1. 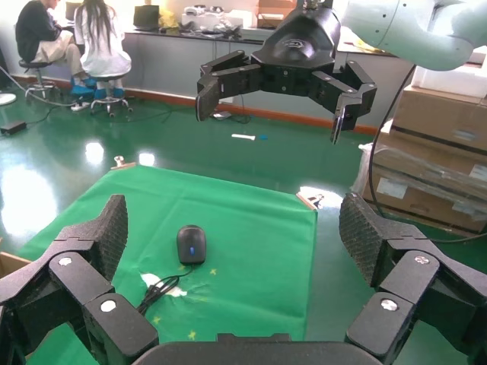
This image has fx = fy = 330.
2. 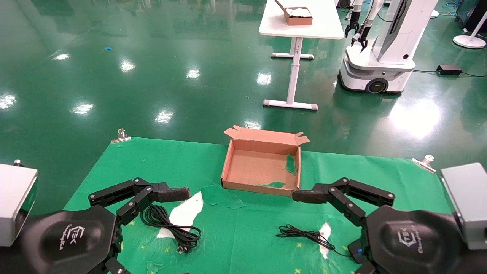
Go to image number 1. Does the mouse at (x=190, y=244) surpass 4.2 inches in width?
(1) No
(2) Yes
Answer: 1
